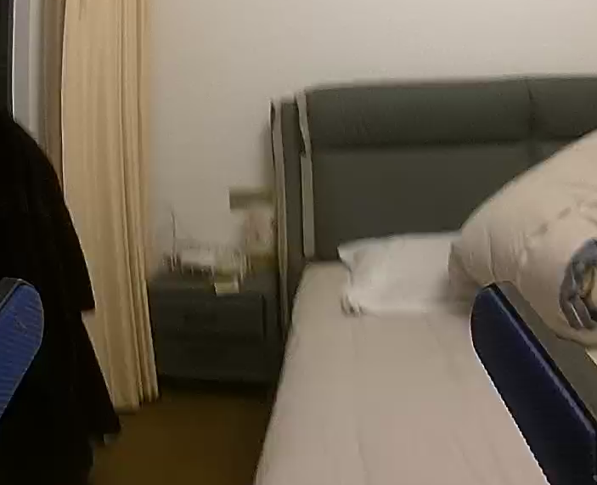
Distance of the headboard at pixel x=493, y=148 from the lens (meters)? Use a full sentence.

The headboard at pixel x=493, y=148 appears at a camera distance of 1.91 meters.

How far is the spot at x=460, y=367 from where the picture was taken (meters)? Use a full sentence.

The spot at x=460, y=367 appears at a camera distance of 1.13 meters.

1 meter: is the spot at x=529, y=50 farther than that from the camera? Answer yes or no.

yes

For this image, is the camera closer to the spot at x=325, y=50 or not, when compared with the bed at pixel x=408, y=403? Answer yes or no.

no

